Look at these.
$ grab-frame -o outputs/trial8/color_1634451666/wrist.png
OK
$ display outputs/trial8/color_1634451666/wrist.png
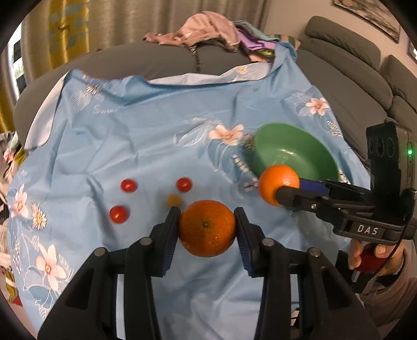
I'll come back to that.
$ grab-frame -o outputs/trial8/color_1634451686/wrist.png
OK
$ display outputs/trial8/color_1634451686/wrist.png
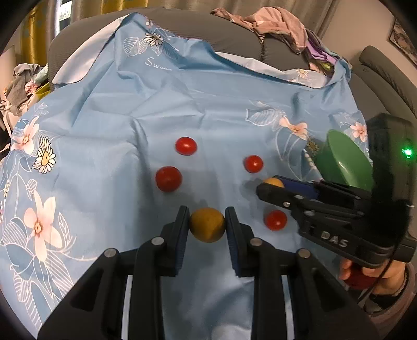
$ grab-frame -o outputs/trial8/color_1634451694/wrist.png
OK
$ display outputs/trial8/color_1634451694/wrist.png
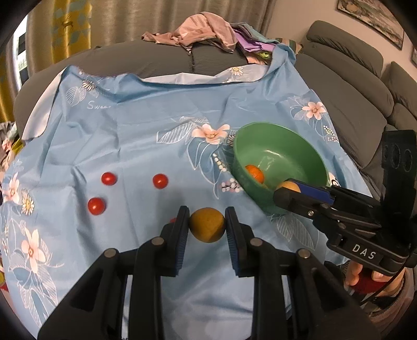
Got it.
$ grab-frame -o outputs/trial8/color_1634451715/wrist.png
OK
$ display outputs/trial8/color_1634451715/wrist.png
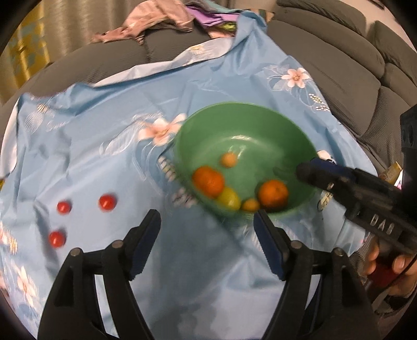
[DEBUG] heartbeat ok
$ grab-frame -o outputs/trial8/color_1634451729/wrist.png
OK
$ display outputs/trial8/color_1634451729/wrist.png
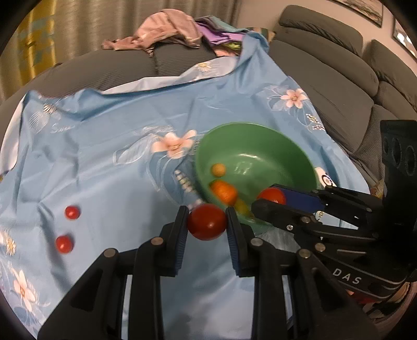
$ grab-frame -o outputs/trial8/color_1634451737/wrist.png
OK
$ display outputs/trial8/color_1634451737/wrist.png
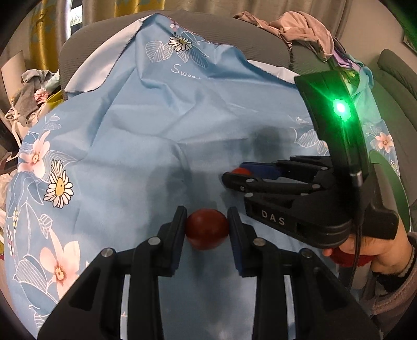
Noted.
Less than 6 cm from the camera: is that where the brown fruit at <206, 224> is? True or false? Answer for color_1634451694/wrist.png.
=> false
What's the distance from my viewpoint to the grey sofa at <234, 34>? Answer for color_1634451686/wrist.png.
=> The grey sofa at <234, 34> sits about 39.2 cm away.
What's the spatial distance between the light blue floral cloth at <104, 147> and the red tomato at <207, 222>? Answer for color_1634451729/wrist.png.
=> Roughly 32.3 cm in a straight line.
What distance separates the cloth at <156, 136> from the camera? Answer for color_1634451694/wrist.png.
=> Depth: 31.8 cm.
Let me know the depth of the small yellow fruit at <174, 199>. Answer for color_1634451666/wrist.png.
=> The camera is 25.1 cm from the small yellow fruit at <174, 199>.
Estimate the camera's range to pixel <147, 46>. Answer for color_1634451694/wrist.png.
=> 42.7 cm from the camera.
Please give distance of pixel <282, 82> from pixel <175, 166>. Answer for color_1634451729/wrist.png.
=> Roughly 64.0 cm in a straight line.
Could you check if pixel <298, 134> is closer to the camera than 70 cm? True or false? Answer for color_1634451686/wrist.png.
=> true
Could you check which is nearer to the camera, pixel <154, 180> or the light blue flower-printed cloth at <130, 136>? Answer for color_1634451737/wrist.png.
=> Pretty sure it's pixel <154, 180>.
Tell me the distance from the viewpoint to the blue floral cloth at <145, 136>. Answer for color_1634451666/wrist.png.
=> About 34.8 cm.
